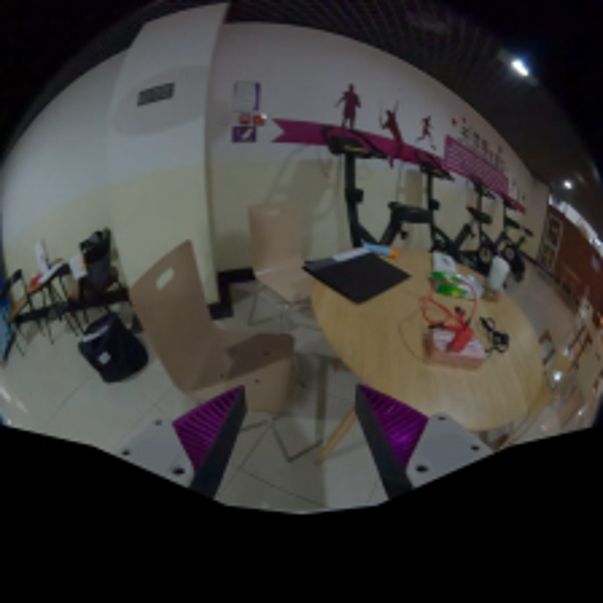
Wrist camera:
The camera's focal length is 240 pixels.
Camera-wise, the long white wall seen at (x=162, y=162) or the round wooden table seen at (x=405, y=337), which is closer?

round wooden table

how far between the round wooden table seen at (x=405, y=337) and the dark laptop-like slab seen at (x=353, y=273)
Give it in meters.

0.30

Compute the depth of the dark laptop-like slab seen at (x=353, y=273) in camera coordinates. Give it in meters.

0.76

The spot at pixel (x=154, y=329) or the spot at pixel (x=146, y=343), farther from camera?

spot at pixel (x=146, y=343)

Please report the distance between the lens and the spot at pixel (x=348, y=106). Give it in meters.

1.58

